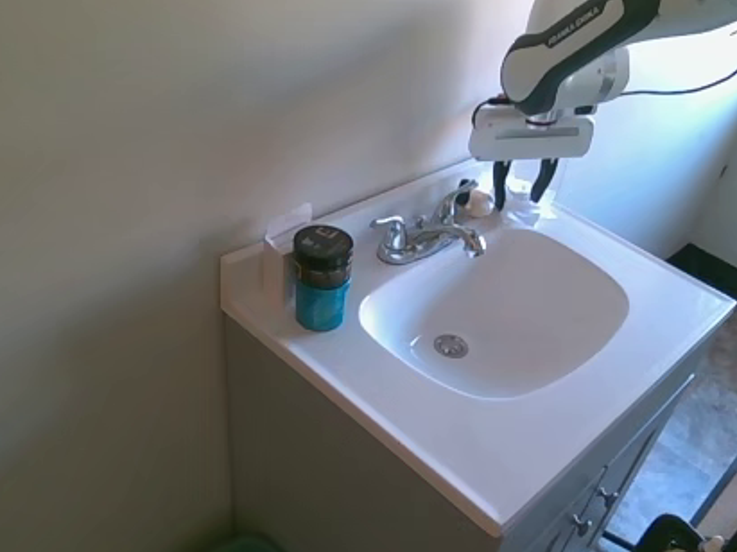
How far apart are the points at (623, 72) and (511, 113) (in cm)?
18.5
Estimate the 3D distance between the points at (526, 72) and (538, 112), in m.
0.052
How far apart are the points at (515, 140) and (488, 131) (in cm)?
5.0
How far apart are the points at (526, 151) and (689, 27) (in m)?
0.368
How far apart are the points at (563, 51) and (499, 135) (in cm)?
24.6
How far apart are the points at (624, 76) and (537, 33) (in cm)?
13.7
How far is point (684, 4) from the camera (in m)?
0.727
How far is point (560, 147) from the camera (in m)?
1.111
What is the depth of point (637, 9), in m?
0.744
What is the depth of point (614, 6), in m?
0.764
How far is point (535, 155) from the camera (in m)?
1.110
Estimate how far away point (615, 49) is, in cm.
79.5
